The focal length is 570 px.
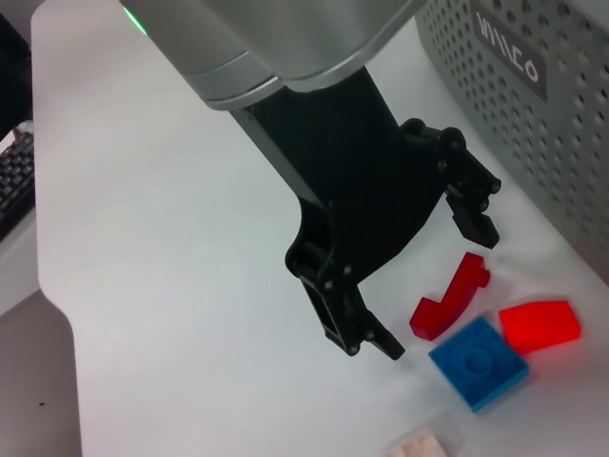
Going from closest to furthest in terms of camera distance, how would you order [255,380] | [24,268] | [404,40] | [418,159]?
[418,159], [255,380], [404,40], [24,268]

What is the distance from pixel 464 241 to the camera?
30.9cm

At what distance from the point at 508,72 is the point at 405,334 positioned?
13.3 centimetres

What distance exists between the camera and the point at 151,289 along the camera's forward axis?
367 millimetres

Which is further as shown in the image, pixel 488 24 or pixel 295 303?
pixel 295 303

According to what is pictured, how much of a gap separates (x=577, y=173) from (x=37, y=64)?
0.53 m

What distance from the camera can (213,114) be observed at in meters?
0.44

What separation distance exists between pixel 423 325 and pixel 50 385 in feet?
2.36

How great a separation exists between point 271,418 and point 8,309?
0.54 meters

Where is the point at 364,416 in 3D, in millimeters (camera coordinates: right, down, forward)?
(26, 89, 277)

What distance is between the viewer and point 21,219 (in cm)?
78.9

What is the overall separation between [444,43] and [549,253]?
0.408 feet

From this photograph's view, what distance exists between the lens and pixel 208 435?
30.0cm

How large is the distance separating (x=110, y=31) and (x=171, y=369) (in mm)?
374

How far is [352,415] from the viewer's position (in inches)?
11.01

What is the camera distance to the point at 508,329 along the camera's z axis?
26.3 centimetres

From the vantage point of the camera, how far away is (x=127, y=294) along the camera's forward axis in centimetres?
37.2

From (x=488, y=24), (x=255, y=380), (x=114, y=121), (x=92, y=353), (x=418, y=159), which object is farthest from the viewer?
(x=114, y=121)

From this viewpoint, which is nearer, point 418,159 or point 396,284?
point 418,159

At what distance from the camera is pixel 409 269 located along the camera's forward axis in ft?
1.02

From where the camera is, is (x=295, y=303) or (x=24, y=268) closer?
(x=295, y=303)

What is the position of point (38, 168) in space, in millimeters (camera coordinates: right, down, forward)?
(-225, -52, 481)

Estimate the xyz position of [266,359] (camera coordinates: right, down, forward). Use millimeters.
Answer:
(-24, 69, 312)
